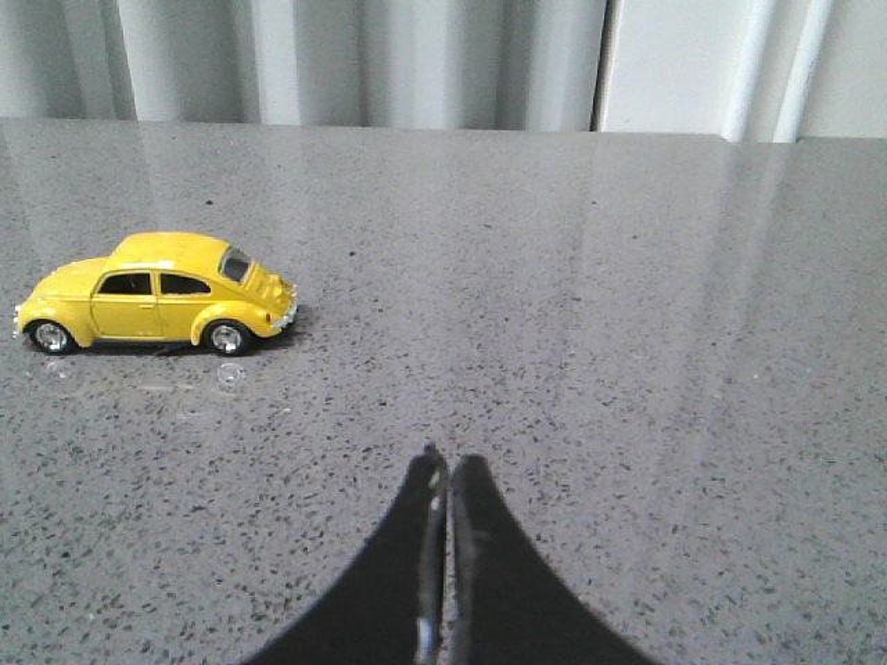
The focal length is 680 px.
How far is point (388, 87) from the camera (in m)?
0.64
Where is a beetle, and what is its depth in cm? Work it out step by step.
Pixel: (155, 294)
Endpoints: (156, 342), (157, 231)
Apparent size = √((157 - 156)² + (342 - 231)²) = 111 px
Physical size ≈ 4.8 cm
Distance = focal length · physical size / apparent size = 680 · 4.8 / 111 = 29.4 cm
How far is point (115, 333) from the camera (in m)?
0.28
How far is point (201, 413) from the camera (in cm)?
24.7
